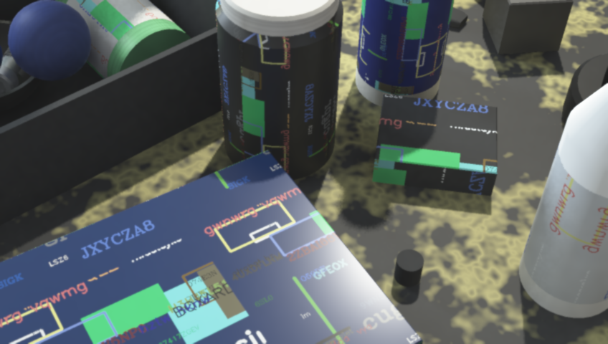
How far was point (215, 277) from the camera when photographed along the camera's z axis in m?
0.482

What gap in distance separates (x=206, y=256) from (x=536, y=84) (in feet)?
1.099

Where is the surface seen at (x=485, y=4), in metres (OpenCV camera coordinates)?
(0.153, -0.142, 0.745)

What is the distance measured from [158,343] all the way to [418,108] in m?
0.279

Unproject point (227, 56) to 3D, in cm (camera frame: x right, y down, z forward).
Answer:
(-4.8, -7.2, 55.1)

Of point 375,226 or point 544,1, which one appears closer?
point 375,226

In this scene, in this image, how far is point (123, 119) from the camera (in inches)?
23.82

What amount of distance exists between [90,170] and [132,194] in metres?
0.035

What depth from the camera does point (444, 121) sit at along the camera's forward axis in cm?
63.0

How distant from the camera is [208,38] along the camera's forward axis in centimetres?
61.2

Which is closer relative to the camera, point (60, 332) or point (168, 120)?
point (60, 332)

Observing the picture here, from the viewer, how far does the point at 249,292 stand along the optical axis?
47.6cm

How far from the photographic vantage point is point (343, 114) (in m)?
0.669

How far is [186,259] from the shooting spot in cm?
49.0

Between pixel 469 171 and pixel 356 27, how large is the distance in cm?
19.9

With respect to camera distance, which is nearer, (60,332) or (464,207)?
(60,332)

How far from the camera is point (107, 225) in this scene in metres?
0.505
